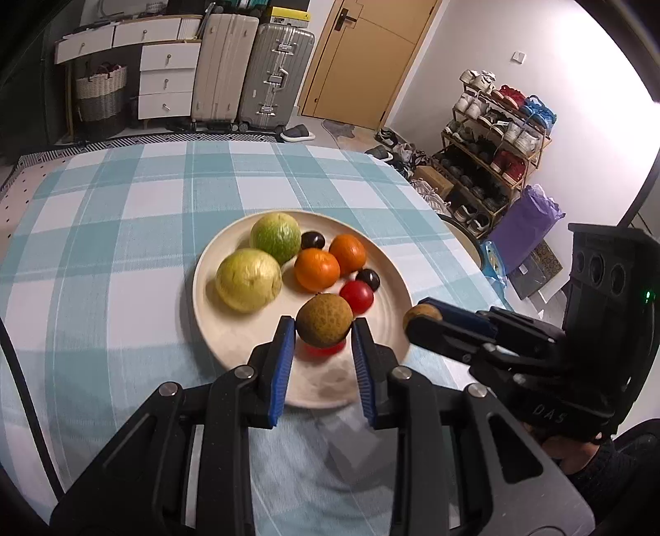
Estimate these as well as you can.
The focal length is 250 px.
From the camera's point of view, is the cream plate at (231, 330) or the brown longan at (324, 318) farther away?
Probably the cream plate.
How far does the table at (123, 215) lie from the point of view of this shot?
Looks like 25.2 cm.
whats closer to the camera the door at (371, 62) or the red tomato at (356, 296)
Closer: the red tomato
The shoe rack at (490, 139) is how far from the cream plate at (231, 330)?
roughly 208.0 cm
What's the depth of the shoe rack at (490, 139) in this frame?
The camera is 146.6 cm from the shoe rack at (490, 139).
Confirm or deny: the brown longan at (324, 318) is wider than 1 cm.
yes
